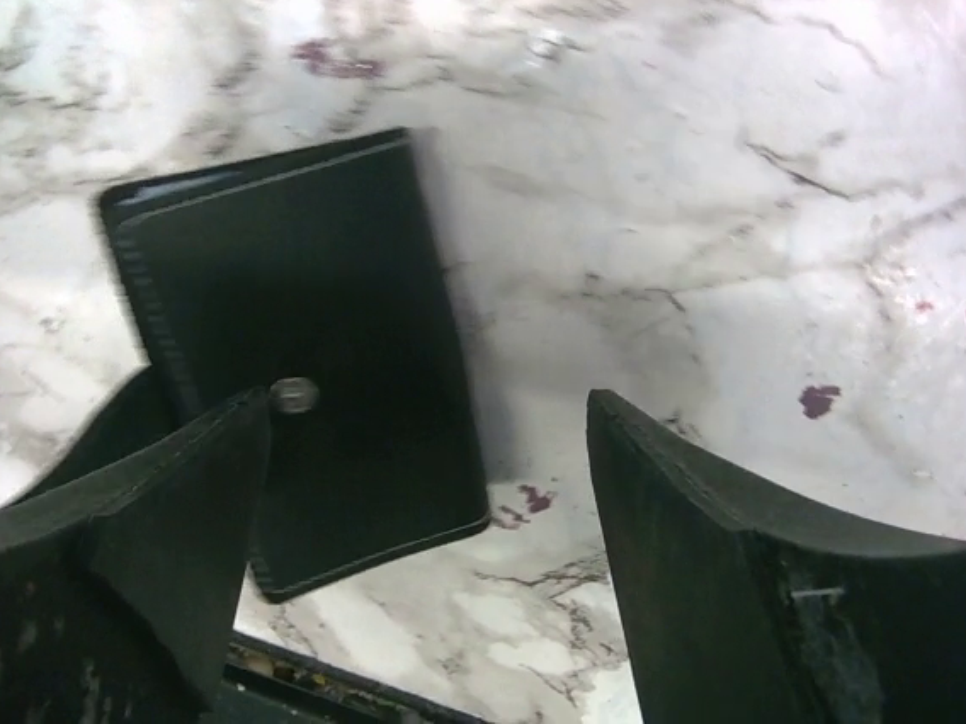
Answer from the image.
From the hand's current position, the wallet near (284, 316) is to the left.
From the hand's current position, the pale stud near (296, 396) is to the left.
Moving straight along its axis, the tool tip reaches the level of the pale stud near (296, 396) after 0.7 centimetres.
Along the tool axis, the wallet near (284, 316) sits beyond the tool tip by 1.9 centimetres.
